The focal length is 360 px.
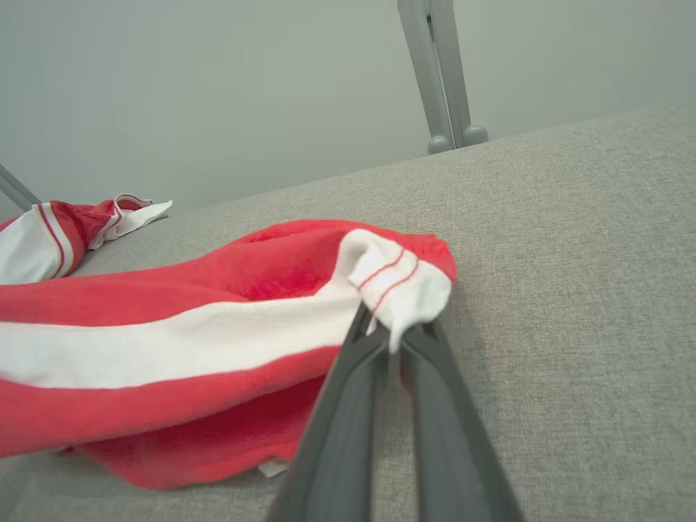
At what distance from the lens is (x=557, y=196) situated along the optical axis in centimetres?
22.2

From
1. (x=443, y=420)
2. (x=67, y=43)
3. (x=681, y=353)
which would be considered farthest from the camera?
(x=67, y=43)

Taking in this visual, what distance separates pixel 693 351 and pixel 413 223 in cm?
16.9

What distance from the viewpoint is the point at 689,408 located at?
118mm

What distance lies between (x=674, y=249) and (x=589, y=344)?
75mm

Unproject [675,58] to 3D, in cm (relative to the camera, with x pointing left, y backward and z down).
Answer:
(-48.7, -47.0, -30.4)

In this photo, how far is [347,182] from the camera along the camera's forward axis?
36.1 centimetres

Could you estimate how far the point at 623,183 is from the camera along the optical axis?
210 mm

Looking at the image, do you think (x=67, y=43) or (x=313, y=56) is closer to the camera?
(x=313, y=56)

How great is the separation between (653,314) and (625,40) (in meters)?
0.549

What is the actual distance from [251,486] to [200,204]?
78.0cm

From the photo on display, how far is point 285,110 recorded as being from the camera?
0.652 m

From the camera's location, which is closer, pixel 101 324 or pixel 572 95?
pixel 101 324

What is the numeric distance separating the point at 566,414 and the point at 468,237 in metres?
0.118

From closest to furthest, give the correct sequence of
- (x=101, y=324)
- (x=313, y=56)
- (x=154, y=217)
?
1. (x=101, y=324)
2. (x=154, y=217)
3. (x=313, y=56)

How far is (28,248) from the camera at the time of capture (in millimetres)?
407

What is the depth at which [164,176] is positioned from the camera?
2.663 ft

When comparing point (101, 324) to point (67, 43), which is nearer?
point (101, 324)

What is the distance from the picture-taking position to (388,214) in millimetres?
277

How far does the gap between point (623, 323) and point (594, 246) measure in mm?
51

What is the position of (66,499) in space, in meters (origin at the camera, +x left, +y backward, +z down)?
(0.154, -0.201, 0.131)

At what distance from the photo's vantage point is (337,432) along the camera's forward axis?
61 millimetres

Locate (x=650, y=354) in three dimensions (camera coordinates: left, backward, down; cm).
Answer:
(-12.6, -13.5, 3.9)
